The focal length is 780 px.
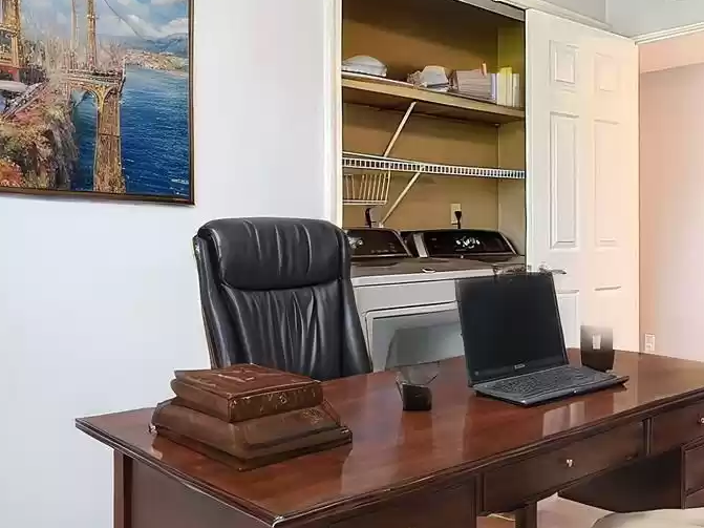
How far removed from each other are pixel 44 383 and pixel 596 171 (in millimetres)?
2577

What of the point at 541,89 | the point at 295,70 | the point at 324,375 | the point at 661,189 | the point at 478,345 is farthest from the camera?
the point at 661,189

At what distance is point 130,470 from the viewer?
158 cm

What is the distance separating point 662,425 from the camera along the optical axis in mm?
1653

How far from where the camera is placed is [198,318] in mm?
2772

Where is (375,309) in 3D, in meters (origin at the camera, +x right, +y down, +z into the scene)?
(0.12, 0.18, 3.18)

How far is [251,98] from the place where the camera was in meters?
2.85

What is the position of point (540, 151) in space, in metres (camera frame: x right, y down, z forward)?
(0.89, -0.53, 3.52)

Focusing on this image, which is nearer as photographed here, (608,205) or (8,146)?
(8,146)

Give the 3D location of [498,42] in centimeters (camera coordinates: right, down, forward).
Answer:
(78, -117, 399)

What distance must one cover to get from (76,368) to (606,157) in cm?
260

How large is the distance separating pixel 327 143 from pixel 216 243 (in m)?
0.88

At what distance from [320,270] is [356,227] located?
1112 mm

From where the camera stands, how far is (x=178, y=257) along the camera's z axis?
2722 millimetres

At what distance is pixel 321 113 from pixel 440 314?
3.38 ft

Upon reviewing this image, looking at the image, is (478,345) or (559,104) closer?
(478,345)

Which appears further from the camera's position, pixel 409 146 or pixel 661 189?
pixel 661 189

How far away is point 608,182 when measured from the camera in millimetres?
3844

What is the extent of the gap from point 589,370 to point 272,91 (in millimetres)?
1601

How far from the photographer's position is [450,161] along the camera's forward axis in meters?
3.90

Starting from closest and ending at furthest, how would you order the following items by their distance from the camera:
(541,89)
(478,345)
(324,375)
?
(478,345) → (324,375) → (541,89)

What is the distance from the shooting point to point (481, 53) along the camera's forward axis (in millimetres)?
4068

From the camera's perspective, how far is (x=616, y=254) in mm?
3885
